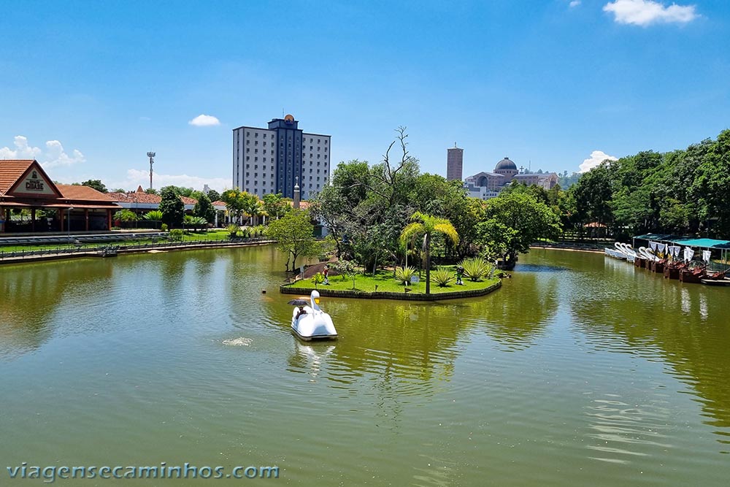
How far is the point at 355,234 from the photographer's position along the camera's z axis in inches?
1384

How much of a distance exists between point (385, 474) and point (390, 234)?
2527 centimetres

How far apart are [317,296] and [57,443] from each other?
10.5m

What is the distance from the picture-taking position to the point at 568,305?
27.1 m

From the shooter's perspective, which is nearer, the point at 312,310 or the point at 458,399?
the point at 458,399

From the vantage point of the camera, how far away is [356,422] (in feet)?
37.9

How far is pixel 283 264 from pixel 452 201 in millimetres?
15609

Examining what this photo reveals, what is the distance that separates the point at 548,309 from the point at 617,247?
40031 millimetres

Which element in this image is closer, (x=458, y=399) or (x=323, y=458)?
(x=323, y=458)

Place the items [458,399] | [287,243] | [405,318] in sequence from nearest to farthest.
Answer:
[458,399]
[405,318]
[287,243]

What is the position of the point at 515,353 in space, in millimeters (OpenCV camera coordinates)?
(5187, 3786, 17438)

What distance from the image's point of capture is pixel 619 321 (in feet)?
76.0

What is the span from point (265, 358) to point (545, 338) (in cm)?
1085

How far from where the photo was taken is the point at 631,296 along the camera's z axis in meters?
30.5

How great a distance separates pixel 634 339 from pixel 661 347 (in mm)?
1219

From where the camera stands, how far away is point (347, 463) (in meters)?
9.80

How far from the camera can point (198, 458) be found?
980 centimetres

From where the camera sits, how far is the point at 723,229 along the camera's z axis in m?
46.6

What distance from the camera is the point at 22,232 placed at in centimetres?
5219

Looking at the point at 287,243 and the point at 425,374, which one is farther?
the point at 287,243

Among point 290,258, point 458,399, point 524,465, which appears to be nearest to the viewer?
point 524,465

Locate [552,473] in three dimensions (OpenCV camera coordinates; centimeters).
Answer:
(354, 434, 952)

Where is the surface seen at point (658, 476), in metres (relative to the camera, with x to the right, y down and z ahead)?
(5.55, 4.40, 9.52)
